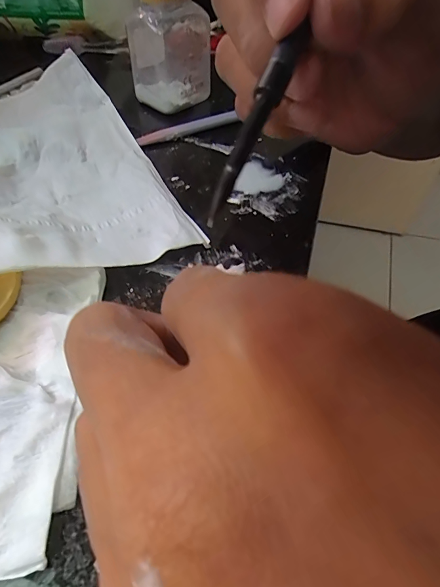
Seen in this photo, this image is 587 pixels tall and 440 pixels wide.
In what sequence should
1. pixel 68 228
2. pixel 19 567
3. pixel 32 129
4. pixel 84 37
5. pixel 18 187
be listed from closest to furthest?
pixel 19 567, pixel 68 228, pixel 18 187, pixel 32 129, pixel 84 37

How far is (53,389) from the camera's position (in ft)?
0.376

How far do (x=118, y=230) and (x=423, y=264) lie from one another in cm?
87.5

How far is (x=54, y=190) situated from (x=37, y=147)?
0.129 ft

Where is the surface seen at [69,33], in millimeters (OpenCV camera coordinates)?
(-135, -228, 315)

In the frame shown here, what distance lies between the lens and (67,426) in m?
0.103

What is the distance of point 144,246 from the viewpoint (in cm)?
15.5

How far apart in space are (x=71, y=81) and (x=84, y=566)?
0.263 m

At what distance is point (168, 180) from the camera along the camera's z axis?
194 mm

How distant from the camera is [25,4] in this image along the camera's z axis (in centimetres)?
29.6

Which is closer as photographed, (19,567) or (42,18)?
(19,567)

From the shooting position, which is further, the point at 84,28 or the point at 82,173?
the point at 84,28

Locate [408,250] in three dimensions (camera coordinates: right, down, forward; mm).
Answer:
(426, -97, 914)

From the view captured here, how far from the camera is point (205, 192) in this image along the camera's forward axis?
7.42 inches

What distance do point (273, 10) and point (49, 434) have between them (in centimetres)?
13.9

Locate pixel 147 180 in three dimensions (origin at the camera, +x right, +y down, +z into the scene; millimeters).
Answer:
(-38, -57, 184)

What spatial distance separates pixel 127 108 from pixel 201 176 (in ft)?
0.737

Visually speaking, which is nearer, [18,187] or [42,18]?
[18,187]

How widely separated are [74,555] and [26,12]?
0.391 metres

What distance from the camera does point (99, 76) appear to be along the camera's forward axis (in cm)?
33.8

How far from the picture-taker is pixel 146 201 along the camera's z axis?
6.90 inches

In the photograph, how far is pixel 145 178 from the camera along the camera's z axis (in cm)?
18.5

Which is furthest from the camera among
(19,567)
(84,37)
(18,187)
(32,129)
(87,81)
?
(84,37)
